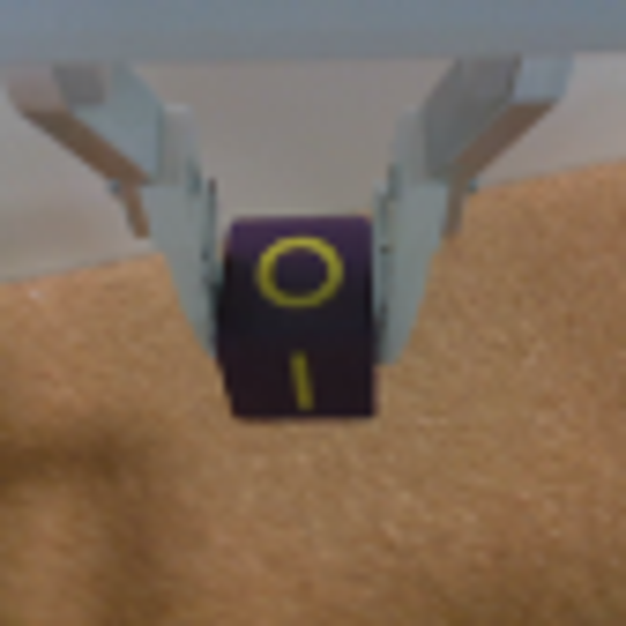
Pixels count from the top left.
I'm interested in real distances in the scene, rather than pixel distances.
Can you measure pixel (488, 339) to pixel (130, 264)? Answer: 0.237 meters
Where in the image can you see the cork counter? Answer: (316, 503)
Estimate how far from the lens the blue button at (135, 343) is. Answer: no blue button in this image
